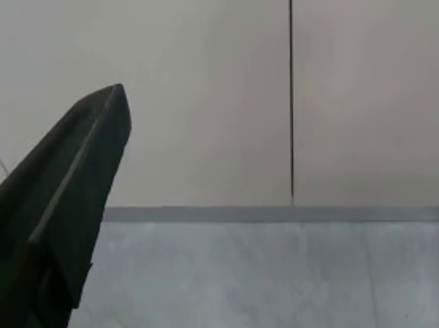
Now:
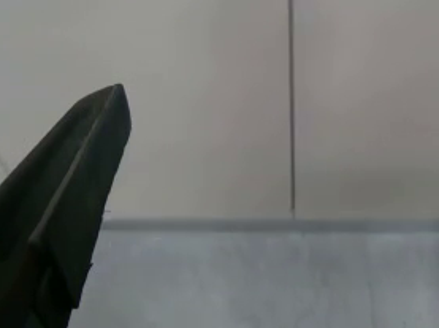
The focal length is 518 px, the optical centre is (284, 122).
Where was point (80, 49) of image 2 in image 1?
[70, 25]
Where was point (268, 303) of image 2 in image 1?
[266, 294]
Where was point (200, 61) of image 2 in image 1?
[196, 37]
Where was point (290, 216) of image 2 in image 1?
[289, 204]
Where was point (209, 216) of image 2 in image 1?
[206, 204]
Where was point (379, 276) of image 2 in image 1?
[380, 266]
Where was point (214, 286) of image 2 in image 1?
[210, 276]
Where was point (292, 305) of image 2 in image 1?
[291, 296]
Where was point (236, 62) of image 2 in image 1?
[234, 39]
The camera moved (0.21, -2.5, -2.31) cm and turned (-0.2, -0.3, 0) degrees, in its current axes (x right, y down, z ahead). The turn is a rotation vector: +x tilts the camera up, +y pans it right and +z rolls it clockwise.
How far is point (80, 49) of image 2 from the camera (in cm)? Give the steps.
Same point in image 1: (70, 25)
Lens distortion: small
Corrected for the turn = (70, 25) rotated by (0.2, 0.3, 0) degrees = (73, 23)
Disparity in y = 23 - 49 = -26 px
Pixels from centre = 23 - 122 = -99 px
Depth = (focal length * move down - pixels from centre * move ahead) / disparity = (518 * (-2.5) - (-99) * (-2.31)) / (-26) = (-1295 - 228.69) / (-26) = -1523.69 / (-26) = 58.6 cm
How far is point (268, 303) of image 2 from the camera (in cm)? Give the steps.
Same point in image 1: (266, 294)
Lens distortion: small
Corrected for the turn = (266, 294) rotated by (0.2, 0.3, 0) degrees = (269, 292)
Disparity in y = 292 - 303 = -11 px
Pixels from centre = 292 - 122 = 170 px
Depth = (focal length * move down - pixels from centre * move ahead) / disparity = (518 * (-2.5) - 170 * (-2.31)) / (-11) = (-1295 - (-392.7)) / (-11) = -902.3 / (-11) = 82.0 cm
